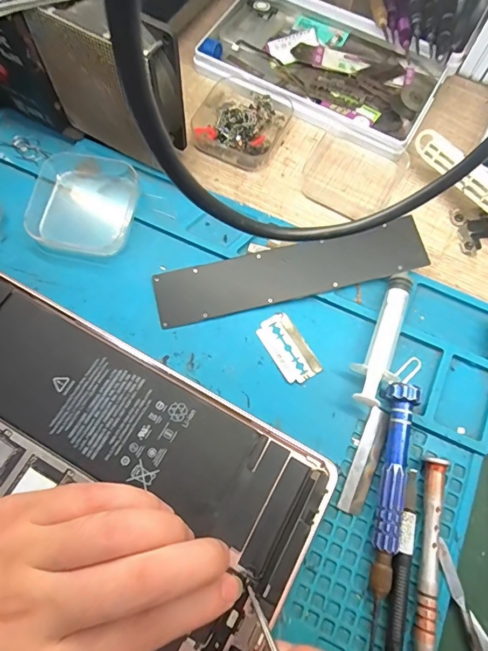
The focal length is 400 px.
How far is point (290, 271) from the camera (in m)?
0.244
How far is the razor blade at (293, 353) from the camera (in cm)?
23.6
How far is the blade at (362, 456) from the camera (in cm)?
21.5
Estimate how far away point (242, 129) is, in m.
0.279
